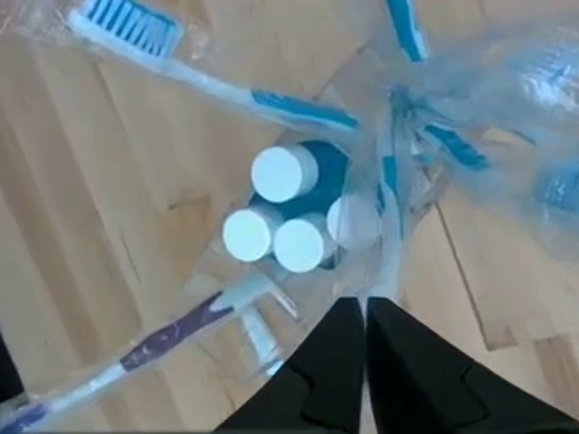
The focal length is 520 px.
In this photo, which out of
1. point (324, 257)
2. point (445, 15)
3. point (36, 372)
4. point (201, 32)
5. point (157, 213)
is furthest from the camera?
point (36, 372)

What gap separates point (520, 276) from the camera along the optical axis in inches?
10.82

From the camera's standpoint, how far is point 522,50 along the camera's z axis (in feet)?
0.849

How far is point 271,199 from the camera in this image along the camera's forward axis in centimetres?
21.7

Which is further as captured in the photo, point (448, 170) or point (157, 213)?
point (157, 213)

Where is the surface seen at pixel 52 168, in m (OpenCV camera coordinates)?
(-0.169, -0.034, 0.385)

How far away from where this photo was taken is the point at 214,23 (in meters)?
0.320

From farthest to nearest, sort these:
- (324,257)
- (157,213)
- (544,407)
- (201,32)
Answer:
(157,213) > (201,32) > (324,257) > (544,407)

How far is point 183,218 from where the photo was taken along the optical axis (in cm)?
35.0

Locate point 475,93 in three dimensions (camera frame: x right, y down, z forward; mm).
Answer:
(96, -63, 265)

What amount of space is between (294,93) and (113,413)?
27.8cm

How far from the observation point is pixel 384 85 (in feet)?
0.927

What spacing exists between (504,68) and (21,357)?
1.352 feet

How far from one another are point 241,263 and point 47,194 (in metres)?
0.161

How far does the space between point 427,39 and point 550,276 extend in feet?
0.468

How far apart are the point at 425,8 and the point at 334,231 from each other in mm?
141

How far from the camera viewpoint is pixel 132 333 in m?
0.382

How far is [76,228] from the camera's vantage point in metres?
0.386

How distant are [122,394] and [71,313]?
0.239ft

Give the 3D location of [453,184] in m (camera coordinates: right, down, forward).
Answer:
(0.090, -0.017, 0.282)

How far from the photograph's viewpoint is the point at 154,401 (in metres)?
0.384

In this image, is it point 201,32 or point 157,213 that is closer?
point 201,32

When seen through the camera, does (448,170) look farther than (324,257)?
Yes
